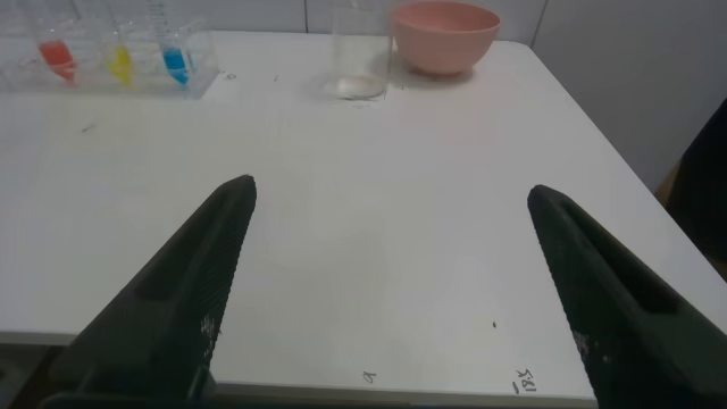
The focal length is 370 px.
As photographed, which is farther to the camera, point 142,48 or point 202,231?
point 142,48

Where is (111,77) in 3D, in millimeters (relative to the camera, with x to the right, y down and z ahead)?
(-316, -166, 464)

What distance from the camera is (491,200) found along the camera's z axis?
1.096 feet

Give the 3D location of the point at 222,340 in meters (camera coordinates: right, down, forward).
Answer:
(-0.087, 0.083, 0.231)

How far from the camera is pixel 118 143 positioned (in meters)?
0.386

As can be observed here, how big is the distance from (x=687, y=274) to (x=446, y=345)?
0.203 metres

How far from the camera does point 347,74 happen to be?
18.54 inches

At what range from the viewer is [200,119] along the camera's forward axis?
42.5 cm

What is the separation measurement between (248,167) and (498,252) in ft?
0.793

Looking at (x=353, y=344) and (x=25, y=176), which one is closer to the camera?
(x=353, y=344)

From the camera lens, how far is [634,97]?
70.4 centimetres

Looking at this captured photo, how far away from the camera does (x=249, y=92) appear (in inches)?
18.83

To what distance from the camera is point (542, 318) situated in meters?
0.247

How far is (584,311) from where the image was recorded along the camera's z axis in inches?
3.40

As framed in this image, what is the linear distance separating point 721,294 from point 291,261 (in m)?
0.316

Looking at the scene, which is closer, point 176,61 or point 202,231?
point 202,231

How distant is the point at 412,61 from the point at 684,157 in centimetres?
69.6

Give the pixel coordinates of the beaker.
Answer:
[362, 51]
